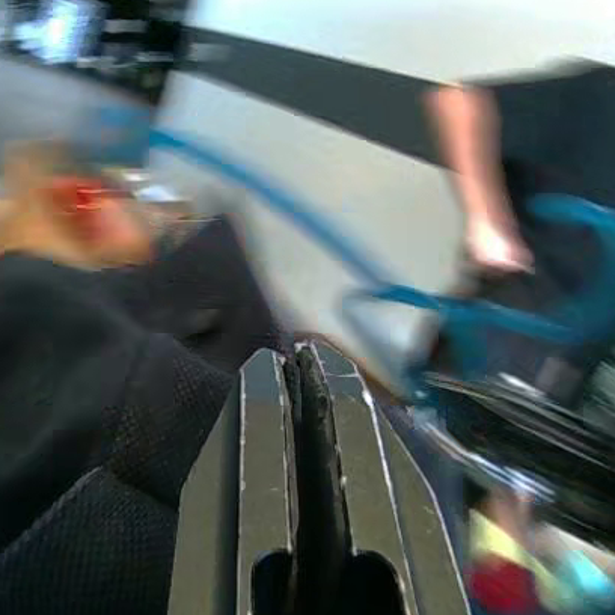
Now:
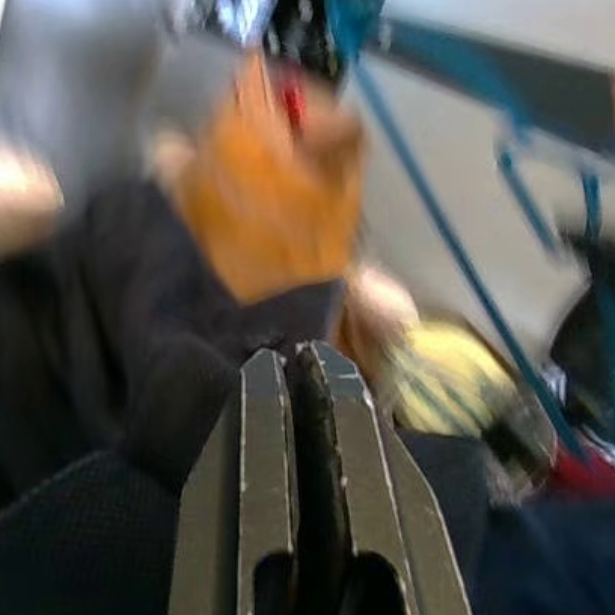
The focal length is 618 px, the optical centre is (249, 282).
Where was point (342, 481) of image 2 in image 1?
on the gripper
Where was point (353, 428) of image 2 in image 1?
on the gripper
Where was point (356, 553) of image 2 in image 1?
on the gripper
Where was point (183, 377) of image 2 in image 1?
on the gripper
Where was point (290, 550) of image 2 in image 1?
on the gripper
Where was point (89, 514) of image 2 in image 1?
on the gripper
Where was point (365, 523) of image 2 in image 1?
on the gripper
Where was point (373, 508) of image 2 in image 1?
on the gripper
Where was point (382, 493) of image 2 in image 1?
on the gripper
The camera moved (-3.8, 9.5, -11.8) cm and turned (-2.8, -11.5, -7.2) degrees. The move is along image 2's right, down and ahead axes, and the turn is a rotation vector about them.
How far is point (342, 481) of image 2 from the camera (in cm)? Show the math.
Same point in image 1: it moves with the camera, so can't triangulate
Estimated depth ≈ 6.6 cm
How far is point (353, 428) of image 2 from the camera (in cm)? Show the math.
Same point in image 1: it moves with the camera, so can't triangulate
Estimated depth ≈ 7.4 cm
